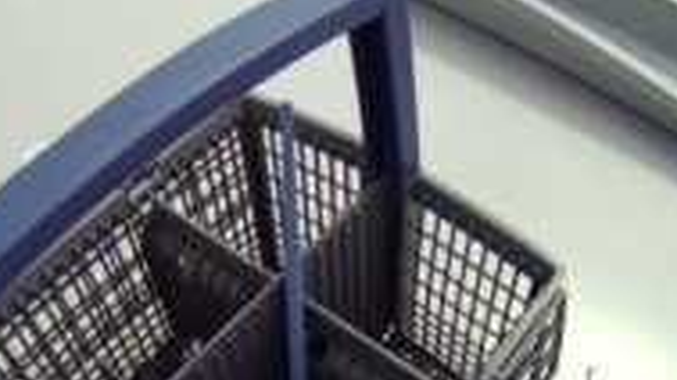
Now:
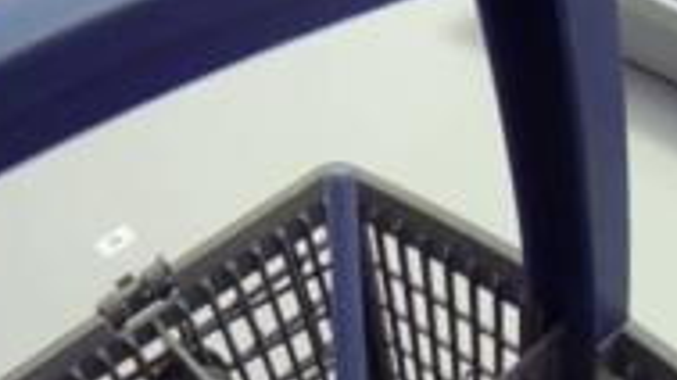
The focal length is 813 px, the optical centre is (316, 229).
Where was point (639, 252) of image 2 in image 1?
[424, 133]
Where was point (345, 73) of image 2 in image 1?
[199, 13]
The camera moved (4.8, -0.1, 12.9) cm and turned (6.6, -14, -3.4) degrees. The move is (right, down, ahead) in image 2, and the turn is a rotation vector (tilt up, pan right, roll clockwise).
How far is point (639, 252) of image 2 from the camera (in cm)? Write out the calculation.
Match in image 1: (424, 133)
Lens distortion: too large to triangulate
Depth: about 31.0 cm
